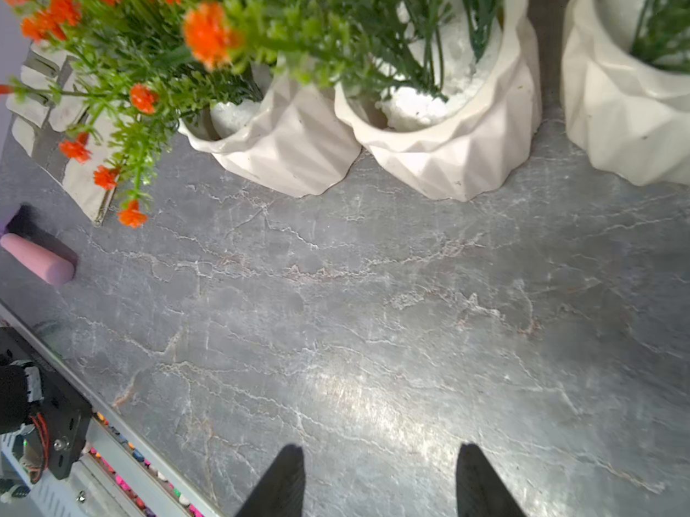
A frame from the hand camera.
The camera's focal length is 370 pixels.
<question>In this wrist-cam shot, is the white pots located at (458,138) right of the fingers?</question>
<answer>Yes.</answer>
